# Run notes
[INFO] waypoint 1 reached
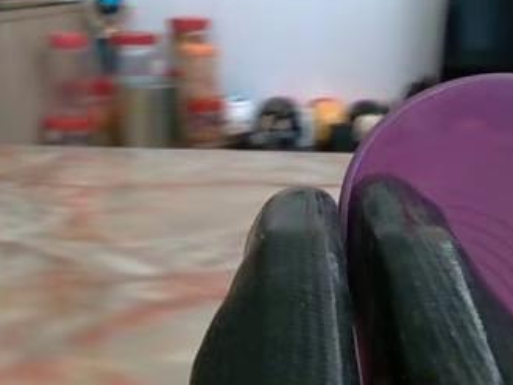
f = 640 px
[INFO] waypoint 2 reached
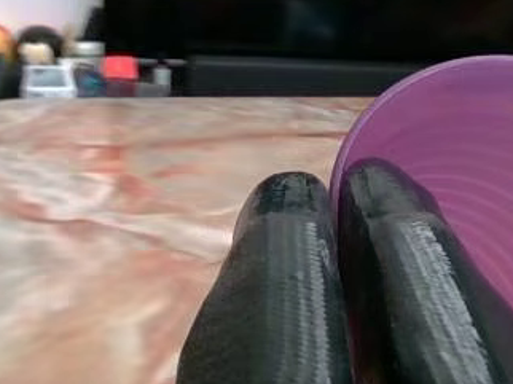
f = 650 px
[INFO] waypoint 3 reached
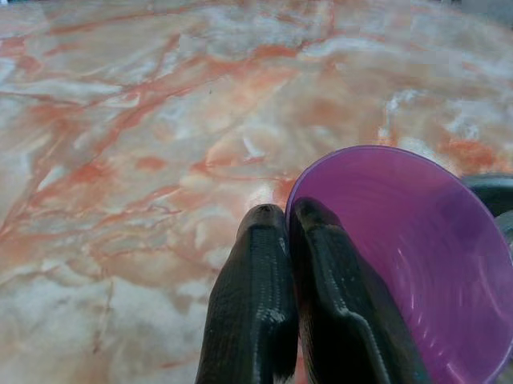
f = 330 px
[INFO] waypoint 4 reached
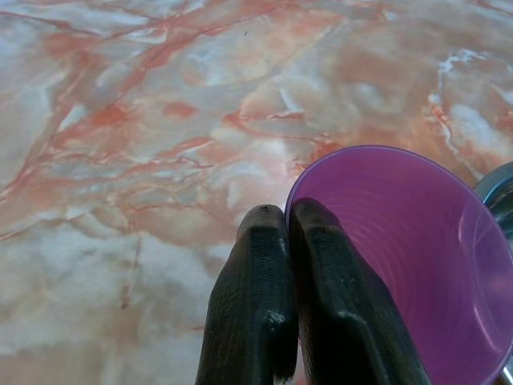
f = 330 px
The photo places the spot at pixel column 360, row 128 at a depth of 25.9cm.
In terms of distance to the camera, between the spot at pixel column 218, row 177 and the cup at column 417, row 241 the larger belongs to the spot at pixel column 218, row 177.
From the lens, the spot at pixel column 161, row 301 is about 17.6cm away.
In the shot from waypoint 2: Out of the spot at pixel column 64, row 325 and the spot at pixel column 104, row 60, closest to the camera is the spot at pixel column 64, row 325.
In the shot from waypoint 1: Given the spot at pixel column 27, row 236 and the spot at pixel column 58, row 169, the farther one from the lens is the spot at pixel column 58, row 169.
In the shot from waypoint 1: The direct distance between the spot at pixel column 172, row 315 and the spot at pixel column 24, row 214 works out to 26.2cm.
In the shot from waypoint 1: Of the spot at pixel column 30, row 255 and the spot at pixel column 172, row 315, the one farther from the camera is the spot at pixel column 30, row 255.
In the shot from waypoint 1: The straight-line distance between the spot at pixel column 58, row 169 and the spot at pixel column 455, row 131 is 77.5cm.
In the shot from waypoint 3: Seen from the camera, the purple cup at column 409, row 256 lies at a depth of 13.2cm.
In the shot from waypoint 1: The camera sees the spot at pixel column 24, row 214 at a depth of 64.1cm.
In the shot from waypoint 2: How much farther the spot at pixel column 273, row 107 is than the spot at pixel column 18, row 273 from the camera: 39.8cm.
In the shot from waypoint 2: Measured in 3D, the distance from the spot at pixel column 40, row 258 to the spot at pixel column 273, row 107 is 44.7cm.
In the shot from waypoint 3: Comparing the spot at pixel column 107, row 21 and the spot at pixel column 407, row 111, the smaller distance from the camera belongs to the spot at pixel column 407, row 111.
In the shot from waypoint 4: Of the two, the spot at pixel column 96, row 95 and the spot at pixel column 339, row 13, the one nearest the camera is the spot at pixel column 96, row 95.
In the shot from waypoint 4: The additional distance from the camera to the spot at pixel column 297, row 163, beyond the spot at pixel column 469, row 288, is 13.1cm.
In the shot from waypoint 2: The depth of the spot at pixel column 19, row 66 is 131.7cm.
